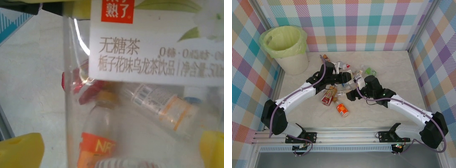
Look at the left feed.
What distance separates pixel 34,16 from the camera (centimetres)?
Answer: The range from the camera to pixel 34,16 is 53.8 cm.
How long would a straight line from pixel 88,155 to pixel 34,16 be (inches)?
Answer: Measured in 3D, the distance from pixel 88,155 to pixel 34,16 is 19.5 in.
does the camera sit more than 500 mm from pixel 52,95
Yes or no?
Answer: No.
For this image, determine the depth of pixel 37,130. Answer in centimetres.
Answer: The camera is separated from pixel 37,130 by 34.6 cm.
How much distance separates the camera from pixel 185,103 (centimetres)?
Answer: From the lens, pixel 185,103 is about 21.8 cm away.
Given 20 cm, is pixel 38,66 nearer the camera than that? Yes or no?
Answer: No.
